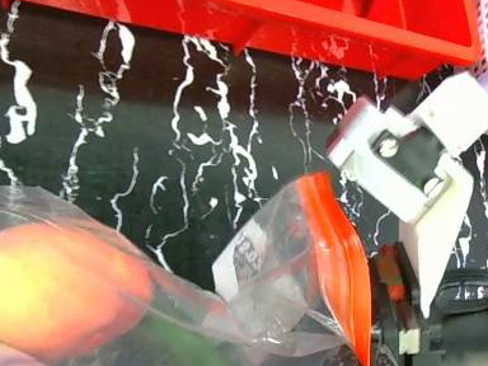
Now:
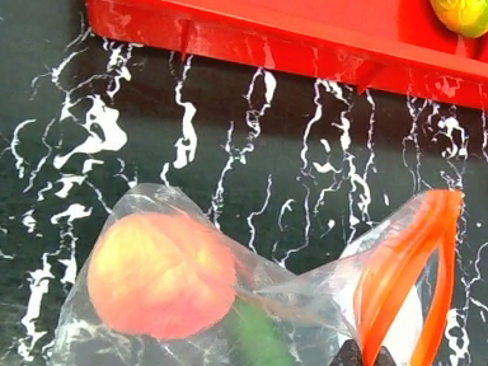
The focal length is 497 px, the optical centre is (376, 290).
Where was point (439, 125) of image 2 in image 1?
[328, 89]
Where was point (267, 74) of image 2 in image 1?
[122, 28]
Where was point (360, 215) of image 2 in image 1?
[246, 191]
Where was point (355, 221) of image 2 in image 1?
[240, 198]
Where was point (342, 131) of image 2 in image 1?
[219, 97]
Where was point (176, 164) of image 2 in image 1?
[10, 138]
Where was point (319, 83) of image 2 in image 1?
[188, 40]
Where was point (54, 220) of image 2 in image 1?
out of view
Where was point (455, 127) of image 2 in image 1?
[346, 91]
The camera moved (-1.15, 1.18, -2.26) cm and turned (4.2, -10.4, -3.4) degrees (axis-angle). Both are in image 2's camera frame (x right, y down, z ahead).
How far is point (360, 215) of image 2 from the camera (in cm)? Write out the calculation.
Match in image 1: (246, 191)
Lens distortion: small
Without the rotation = (246, 191) rotated by (-4.2, 10.4, 3.4) degrees = (345, 226)
Disparity in x = 345 - 360 = -15 px
Pixels from centre = 345 - 376 = -31 px
Depth = (focal length * move right - pixels from centre * move ahead) / disparity = (497 * (-1.15) - (-31) * (-2.26)) / (-15) = (-571.55 - 70.06) / (-15) = -641.61 / (-15) = 42.8 cm
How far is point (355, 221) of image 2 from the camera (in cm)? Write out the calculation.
Match in image 1: (240, 198)
Lens distortion: small
Without the rotation = (240, 198) rotated by (-4.2, 10.4, 3.4) degrees = (339, 233)
Disparity in x = 339 - 355 = -16 px
Pixels from centre = 339 - 376 = -37 px
Depth = (focal length * move right - pixels from centre * move ahead) / disparity = (497 * (-1.15) - (-37) * (-2.26)) / (-16) = (-571.55 - 83.62) / (-16) = -655.17 / (-16) = 40.9 cm
